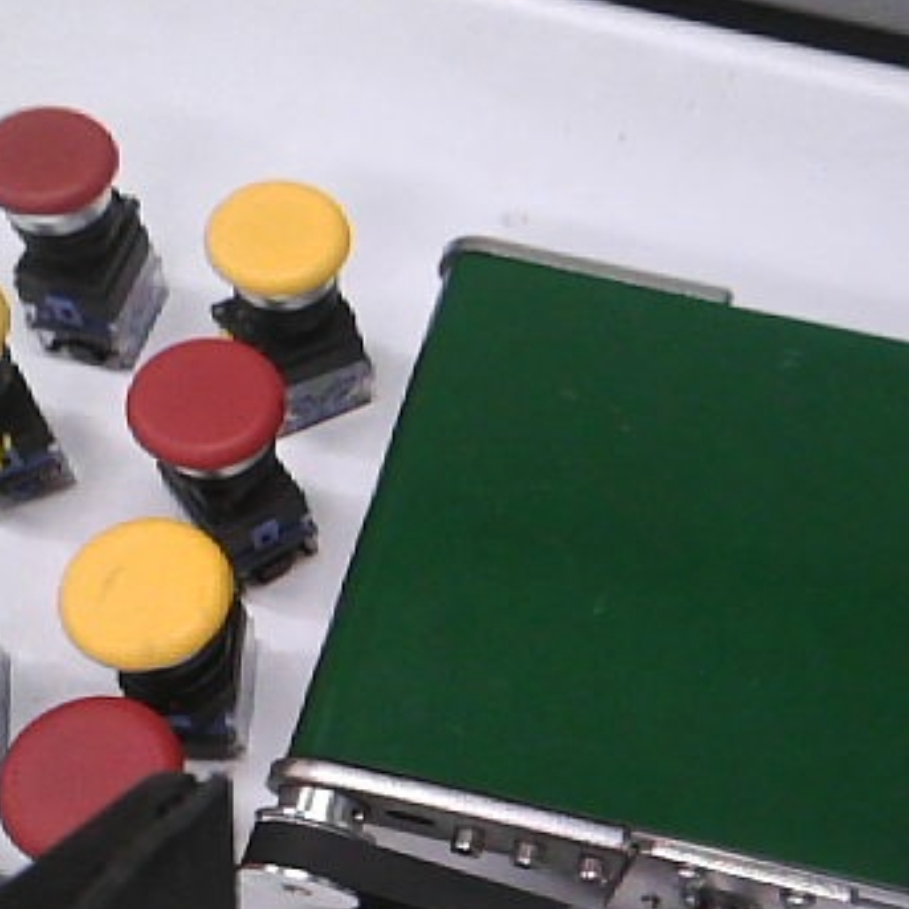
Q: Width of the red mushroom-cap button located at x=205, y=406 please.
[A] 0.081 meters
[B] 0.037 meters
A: B
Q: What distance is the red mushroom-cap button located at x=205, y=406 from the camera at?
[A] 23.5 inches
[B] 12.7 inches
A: B
